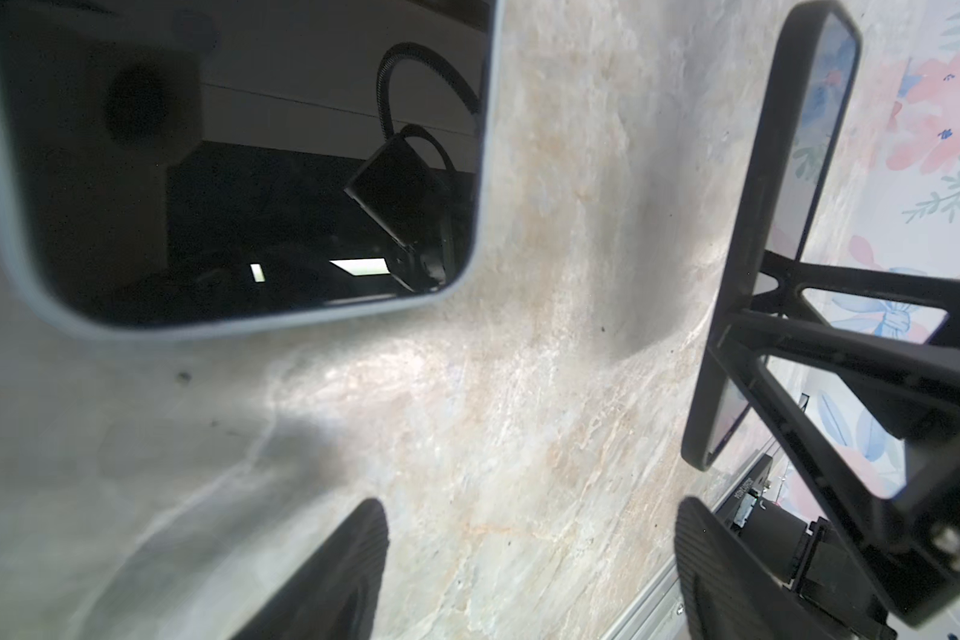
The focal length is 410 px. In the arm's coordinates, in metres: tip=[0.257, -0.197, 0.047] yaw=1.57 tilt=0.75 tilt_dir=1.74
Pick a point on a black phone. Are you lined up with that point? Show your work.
Black phone: at (817, 49)
Going straight down, the gripper lands at: (437, 434)
Error right in the picture ≈ 0.092 m
Error up in the picture ≈ 0.099 m
Picture right, in the arm's axes = (cos(yaw), sin(yaw)) = (cos(1.57), sin(1.57)) = (0.001, 1.000)
Picture up, in the arm's axes = (-sin(yaw), cos(yaw)) = (-1.000, 0.001)
Move = error right · picture right + error up · picture up = 0.092 · (0.001, 1.000) + 0.099 · (-1.000, 0.001) = (-0.099, 0.092) m
Target = tip + move = (0.257, -0.197) + (-0.099, 0.092) = (0.158, -0.105) m
Length of the move = √((-0.099)² + 0.092²) = 0.135 m
Lined up (within 0.02 m)? 0.135 ≥ 0.02, so no
